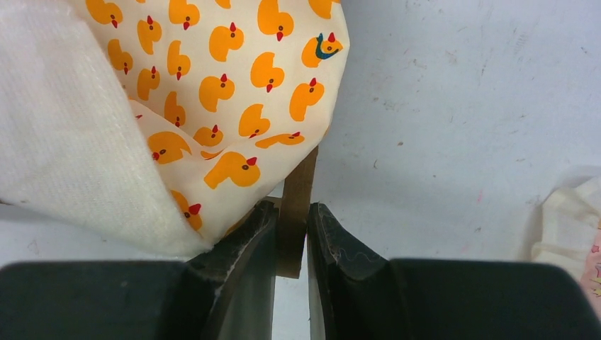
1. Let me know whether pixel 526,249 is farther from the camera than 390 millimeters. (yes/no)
No
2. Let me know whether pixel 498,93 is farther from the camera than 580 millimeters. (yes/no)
No
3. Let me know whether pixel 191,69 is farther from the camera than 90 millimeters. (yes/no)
Yes
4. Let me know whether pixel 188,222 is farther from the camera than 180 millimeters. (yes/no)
No
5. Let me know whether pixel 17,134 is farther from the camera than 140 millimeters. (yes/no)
No
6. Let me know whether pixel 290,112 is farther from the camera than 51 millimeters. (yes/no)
Yes
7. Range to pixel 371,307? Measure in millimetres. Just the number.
35
